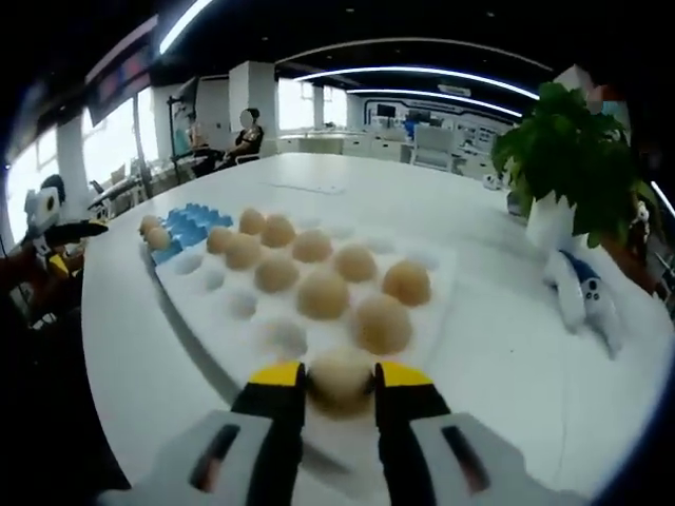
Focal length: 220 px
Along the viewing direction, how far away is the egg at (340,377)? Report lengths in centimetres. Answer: 10.2 centimetres
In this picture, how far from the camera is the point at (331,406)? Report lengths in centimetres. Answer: 9.7 centimetres
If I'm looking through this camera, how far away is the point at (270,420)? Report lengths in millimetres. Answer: 60 millimetres
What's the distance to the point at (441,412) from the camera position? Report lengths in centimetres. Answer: 6.3 centimetres
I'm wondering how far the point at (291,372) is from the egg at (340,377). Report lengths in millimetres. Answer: 25 millimetres
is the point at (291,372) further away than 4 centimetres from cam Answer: yes
